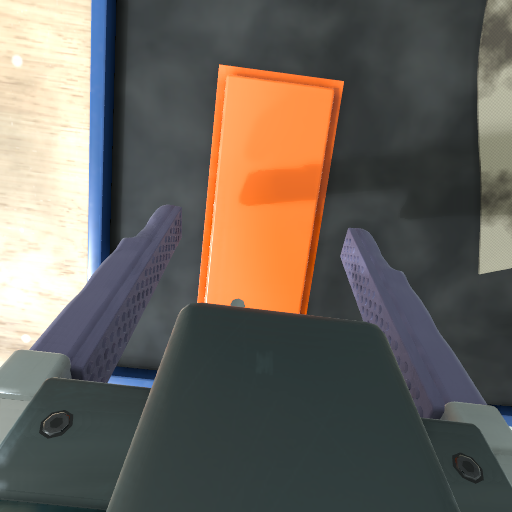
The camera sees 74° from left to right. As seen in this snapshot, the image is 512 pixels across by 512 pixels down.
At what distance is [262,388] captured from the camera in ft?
0.126

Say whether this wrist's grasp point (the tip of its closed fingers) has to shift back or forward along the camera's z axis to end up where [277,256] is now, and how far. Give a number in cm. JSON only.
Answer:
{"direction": "forward", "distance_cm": 4.1}

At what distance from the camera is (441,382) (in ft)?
0.276

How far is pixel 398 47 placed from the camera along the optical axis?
0.629 feet

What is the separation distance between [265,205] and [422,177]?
0.097 m

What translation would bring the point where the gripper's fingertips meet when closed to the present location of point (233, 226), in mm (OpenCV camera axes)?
(-17, -6, 37)

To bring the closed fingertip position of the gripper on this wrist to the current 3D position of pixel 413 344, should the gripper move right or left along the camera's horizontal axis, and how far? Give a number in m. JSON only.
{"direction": "right", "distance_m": 0.041}

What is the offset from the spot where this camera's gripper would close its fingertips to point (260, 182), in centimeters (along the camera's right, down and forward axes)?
(-0.1, -3.2, 3.2)

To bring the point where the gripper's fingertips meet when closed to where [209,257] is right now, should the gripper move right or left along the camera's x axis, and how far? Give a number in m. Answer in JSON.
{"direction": "left", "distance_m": 0.033}

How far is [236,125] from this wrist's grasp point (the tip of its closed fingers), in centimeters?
7.0

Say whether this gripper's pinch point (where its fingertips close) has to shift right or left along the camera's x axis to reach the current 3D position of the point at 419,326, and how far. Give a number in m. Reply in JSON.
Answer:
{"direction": "right", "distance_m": 0.046}

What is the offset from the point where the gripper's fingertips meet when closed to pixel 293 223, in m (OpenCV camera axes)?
(0.019, -0.008, 0.037)

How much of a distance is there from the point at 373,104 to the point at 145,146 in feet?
0.448

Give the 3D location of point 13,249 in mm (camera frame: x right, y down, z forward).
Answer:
(-212, -6, 296)

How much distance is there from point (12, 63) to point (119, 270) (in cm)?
26.6

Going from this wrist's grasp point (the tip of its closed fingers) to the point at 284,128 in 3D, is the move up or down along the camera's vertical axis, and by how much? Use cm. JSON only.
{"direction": "up", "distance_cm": 6.1}

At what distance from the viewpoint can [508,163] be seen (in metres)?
0.203

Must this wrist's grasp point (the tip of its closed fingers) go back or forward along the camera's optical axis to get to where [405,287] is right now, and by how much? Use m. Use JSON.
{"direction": "back", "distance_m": 0.046}

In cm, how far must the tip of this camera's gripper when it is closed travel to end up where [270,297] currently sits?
6.0

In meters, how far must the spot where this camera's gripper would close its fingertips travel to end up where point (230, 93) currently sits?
0.085
